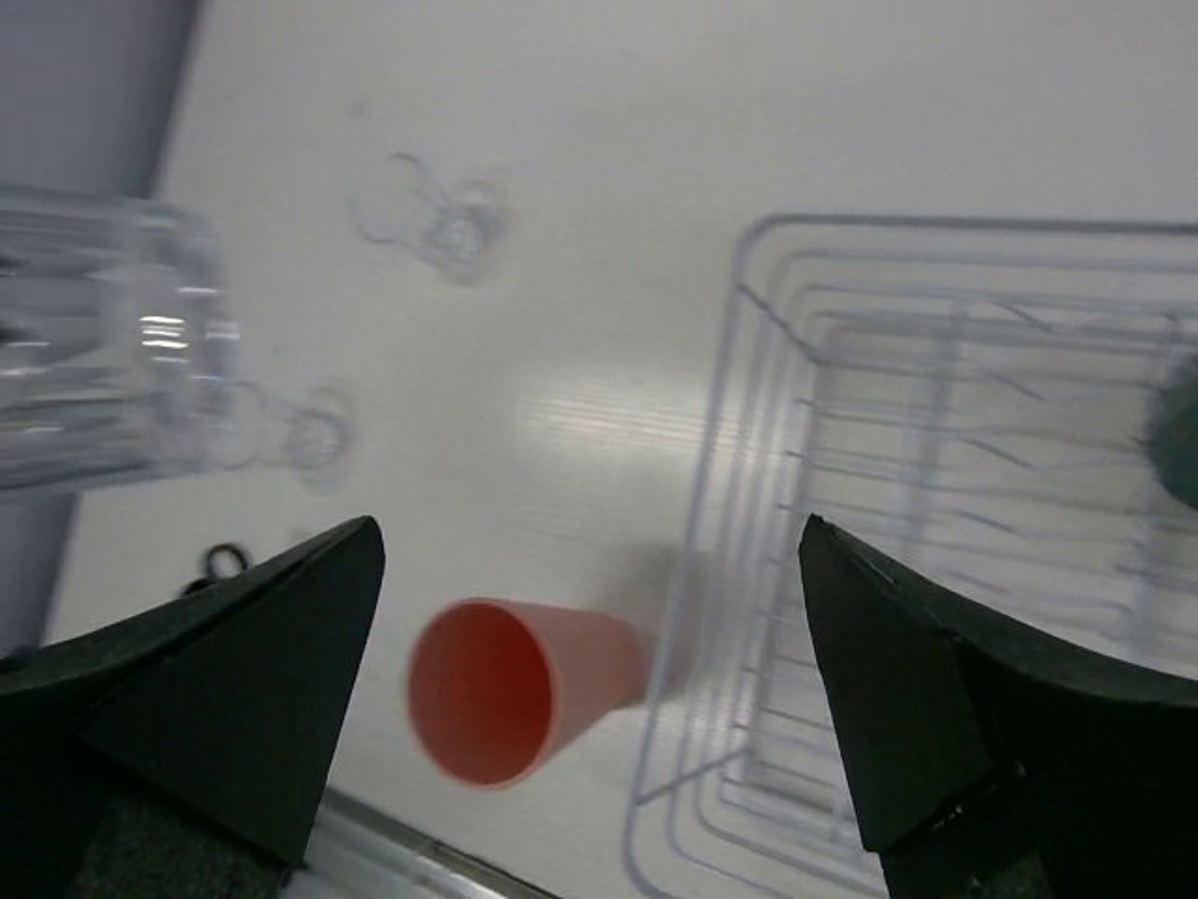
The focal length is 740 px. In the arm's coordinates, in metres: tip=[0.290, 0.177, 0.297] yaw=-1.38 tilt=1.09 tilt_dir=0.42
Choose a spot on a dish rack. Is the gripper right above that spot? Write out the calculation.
Dish rack: pixel (938, 384)
Where the gripper would land: (821, 559)
Gap right in the picture ≈ 0.067 m
Gap up in the picture ≈ 0.094 m
Picture right, in the arm's axes = (cos(yaw), sin(yaw)) = (cos(-1.38), sin(-1.38)) = (0.190, -0.982)
Picture up, in the arm's axes = (-sin(yaw), cos(yaw)) = (0.982, 0.190)
Move = gap right × picture right + gap up × picture up = 0.067 × (0.190, -0.982) + 0.094 × (0.982, 0.190) = (0.105, -0.048) m
Goal = tip + move = (0.290, 0.177) + (0.105, -0.048) = (0.395, 0.129) m
Distance to move = √(0.105² + (-0.048)²) = 0.115 m
Lined up (within 0.02 m)? 0.115 ≥ 0.02, so no
